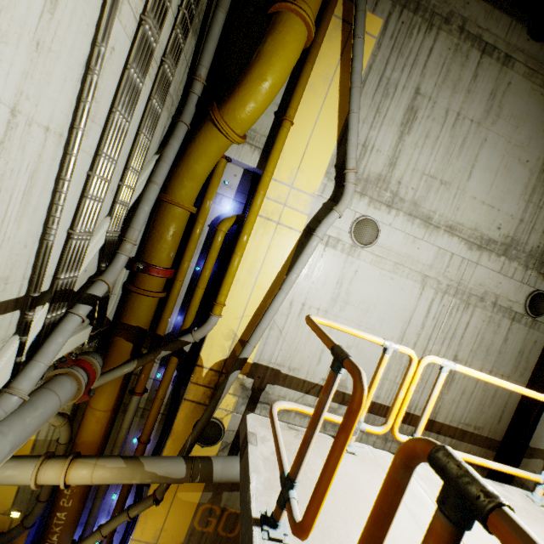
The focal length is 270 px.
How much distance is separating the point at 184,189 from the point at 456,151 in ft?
23.0

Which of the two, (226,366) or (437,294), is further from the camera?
(437,294)

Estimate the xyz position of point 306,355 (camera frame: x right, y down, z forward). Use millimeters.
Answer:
(910, 2212, 7188)

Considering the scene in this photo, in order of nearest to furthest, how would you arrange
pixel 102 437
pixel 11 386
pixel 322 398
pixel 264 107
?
pixel 322 398
pixel 11 386
pixel 264 107
pixel 102 437

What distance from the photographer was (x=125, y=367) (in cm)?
625

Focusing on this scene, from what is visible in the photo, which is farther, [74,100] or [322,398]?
[74,100]

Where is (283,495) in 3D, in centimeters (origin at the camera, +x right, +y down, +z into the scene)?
(8, 149, 181)

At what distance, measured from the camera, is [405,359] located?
24.8 ft

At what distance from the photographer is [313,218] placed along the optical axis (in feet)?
22.4

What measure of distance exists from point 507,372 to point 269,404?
7072 millimetres

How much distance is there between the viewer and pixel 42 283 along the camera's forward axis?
11.2ft

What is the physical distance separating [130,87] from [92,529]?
1014 centimetres

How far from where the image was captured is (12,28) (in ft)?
7.08

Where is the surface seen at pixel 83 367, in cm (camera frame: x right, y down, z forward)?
(-337, 171, 488)

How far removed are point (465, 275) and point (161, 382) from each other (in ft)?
28.1

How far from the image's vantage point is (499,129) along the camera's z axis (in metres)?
7.21

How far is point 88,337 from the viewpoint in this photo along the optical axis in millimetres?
5512

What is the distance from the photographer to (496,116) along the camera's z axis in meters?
7.16

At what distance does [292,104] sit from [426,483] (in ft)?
22.8

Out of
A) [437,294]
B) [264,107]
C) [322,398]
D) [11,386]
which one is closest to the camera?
[322,398]

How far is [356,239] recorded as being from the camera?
22.9ft

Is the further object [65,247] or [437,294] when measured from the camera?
[437,294]

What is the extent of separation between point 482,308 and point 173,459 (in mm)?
8854
